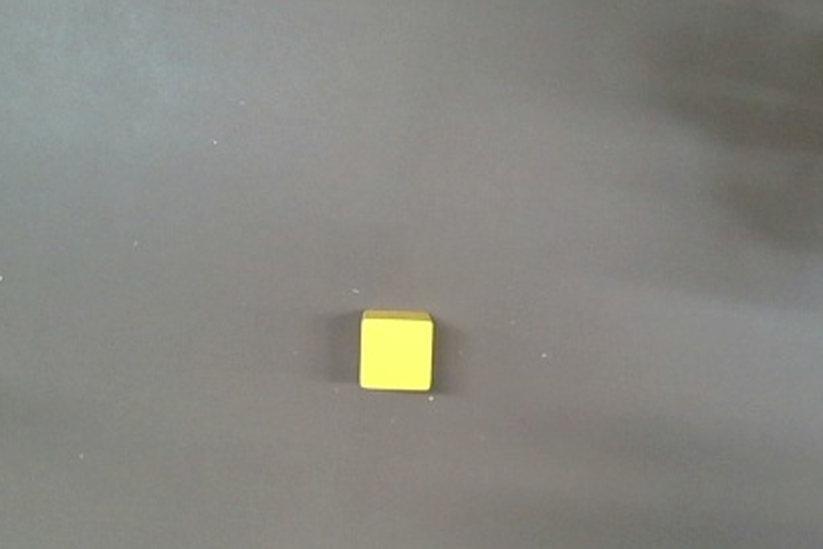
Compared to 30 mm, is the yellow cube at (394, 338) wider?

Yes.

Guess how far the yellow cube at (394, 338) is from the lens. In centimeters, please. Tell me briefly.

The range from the camera to the yellow cube at (394, 338) is 54.3 cm.

